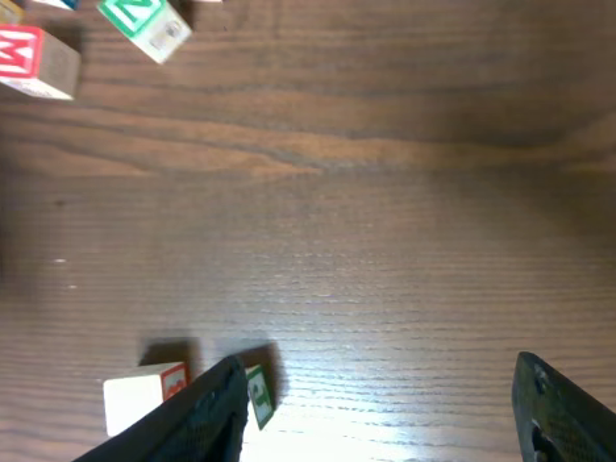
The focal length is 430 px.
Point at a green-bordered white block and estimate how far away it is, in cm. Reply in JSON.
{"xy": [258, 388], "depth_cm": 23.5}
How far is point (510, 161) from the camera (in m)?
0.249
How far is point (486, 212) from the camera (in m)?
0.248
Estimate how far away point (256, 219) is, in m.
0.254
